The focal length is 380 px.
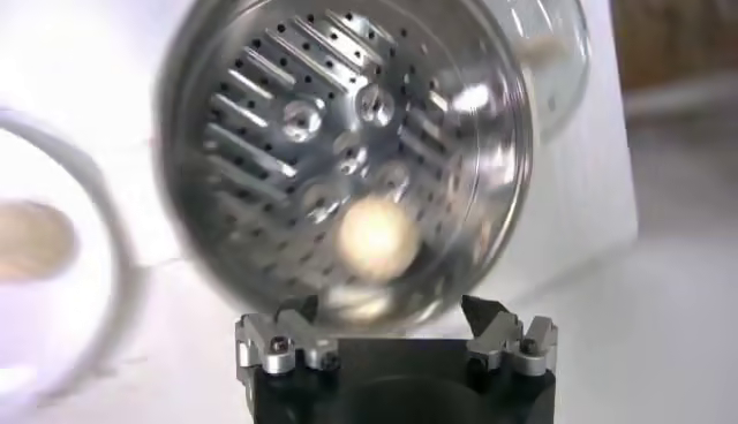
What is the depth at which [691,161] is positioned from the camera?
0.690 meters

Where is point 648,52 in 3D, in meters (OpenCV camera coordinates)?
(0.824, -0.482, 1.119)

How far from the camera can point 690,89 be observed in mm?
959

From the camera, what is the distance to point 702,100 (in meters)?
0.874

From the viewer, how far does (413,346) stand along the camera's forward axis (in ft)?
0.514

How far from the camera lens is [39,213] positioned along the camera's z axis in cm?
39.9

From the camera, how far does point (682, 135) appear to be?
2.561 feet

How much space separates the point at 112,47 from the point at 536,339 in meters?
0.500

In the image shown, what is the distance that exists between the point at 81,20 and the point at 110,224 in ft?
0.728

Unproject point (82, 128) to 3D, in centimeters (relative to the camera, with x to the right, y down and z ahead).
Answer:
(-31.9, -9.3, 41.0)

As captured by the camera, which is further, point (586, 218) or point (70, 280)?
point (586, 218)

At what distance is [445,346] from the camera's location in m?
0.156

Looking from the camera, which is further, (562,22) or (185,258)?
(562,22)

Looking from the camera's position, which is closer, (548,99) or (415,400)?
(415,400)

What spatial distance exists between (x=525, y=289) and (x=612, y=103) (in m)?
0.388

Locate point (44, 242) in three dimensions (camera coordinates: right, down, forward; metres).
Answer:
(-0.355, 0.031, 0.403)

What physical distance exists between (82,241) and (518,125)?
478 mm

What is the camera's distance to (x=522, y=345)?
15.3 cm

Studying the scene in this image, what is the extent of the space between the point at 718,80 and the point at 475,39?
3.171 ft

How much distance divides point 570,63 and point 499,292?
398mm

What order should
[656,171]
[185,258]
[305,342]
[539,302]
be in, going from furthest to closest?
[656,171]
[539,302]
[185,258]
[305,342]

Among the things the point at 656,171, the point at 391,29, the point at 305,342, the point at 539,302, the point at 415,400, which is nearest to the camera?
the point at 415,400

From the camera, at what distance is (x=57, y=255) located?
1.339 feet
